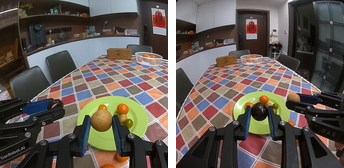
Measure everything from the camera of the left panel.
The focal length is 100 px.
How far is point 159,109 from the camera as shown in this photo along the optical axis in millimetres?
263

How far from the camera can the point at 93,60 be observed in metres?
0.975

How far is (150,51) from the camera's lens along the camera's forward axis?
968mm

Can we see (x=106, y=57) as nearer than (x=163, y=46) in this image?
Yes

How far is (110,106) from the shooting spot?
1.091 ft

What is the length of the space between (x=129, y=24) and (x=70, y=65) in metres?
1.586

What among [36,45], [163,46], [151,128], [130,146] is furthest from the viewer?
[163,46]

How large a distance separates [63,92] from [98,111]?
418 mm

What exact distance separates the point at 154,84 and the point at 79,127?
19.21 inches

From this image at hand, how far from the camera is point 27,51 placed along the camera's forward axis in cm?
91.6

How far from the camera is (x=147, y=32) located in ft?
5.333

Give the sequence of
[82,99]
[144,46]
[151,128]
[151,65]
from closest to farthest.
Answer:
1. [151,128]
2. [82,99]
3. [151,65]
4. [144,46]

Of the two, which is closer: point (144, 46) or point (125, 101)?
point (125, 101)

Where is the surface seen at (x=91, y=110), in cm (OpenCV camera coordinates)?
(2.5, 9.2, 32.5)

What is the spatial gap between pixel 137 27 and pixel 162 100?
6.480ft

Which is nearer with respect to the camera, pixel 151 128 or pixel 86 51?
pixel 151 128

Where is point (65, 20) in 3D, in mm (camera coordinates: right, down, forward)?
(-440, -1292, 1639)

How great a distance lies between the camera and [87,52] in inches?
67.29

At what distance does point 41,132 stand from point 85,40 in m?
1.648

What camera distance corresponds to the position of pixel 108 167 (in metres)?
0.136

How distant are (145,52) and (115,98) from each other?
0.750 m

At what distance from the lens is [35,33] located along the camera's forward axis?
3.915 ft

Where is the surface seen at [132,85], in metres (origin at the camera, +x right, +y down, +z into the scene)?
(0.238, 0.007, 0.437)
